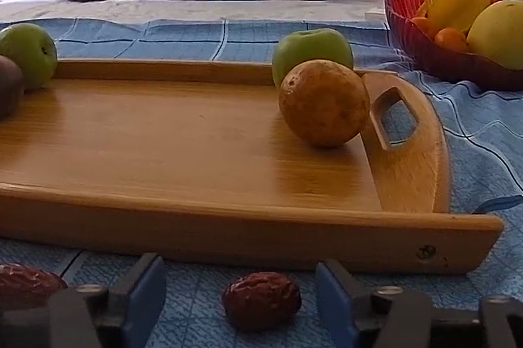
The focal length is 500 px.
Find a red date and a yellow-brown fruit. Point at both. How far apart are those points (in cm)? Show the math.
Red date: at (260, 300), depth ≈ 15.2 cm
Yellow-brown fruit: at (323, 102), depth ≈ 26.3 cm
Offset in the image plane ≈ 8.2 cm
Depth offset = 26.3 - 15.2 = 11.1 cm
Straight-line distance = √(offset in the image plane² + depth offset²) = √(8.2² + 11.1²) = 13.8 cm
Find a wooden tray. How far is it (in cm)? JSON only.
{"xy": [145, 214], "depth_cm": 18.4}
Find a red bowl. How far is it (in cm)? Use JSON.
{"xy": [471, 68], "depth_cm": 44.8}
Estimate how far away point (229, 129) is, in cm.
31.1
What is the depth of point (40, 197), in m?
0.188
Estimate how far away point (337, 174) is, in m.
0.252
